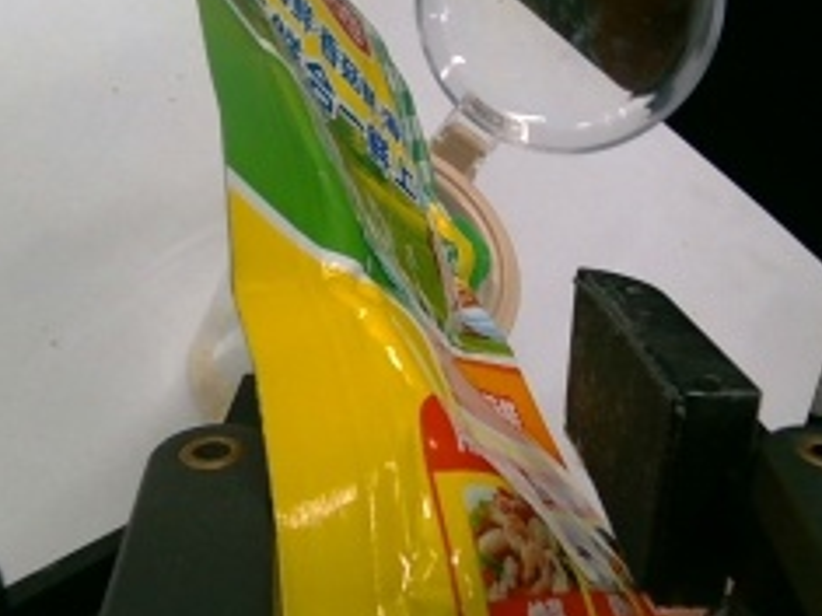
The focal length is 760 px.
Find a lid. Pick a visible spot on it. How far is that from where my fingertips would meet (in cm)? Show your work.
Where the fingertips would meet: pixel (463, 335), depth ≈ 11.2 cm
Lid: pixel (571, 12), depth ≈ 20.9 cm
Ahead = object depth − fingertip depth = 20.9 − 11.2 = 9.7 cm
Right of the fingertips ≈ 3.9 cm
Down from the fingertips ≈ -8.8 cm
Straight-line distance = √(ahead² + right² + down²) = √(9.7² + 3.9² + (-8.8)²) = 13.7 cm
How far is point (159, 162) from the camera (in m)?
0.30
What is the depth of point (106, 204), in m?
0.28
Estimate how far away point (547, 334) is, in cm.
34.2
